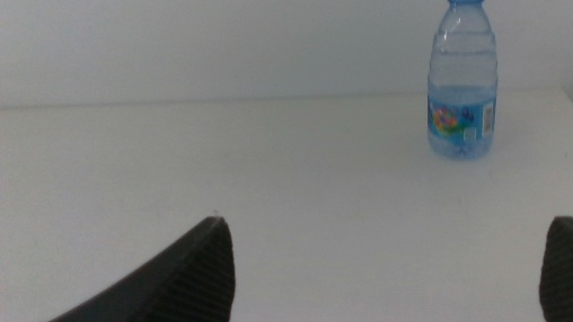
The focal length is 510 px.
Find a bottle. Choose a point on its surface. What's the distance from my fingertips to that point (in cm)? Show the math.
Where the fingertips would meet: at (389, 253), depth ≈ 11.9 cm
Bottle: at (463, 64), depth ≈ 46.4 cm
Forward = object depth - fingertip depth = 46.4 - 11.9 = 34.5 cm
Right of the fingertips ≈ 8.6 cm
Down from the fingertips ≈ -8.0 cm
Total distance = √(forward² + right² + down²) = √(34.5² + 8.6² + (-8.0)²) = 36.4 cm
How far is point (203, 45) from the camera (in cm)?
63.8
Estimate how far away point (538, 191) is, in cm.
45.6
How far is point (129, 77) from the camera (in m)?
0.657
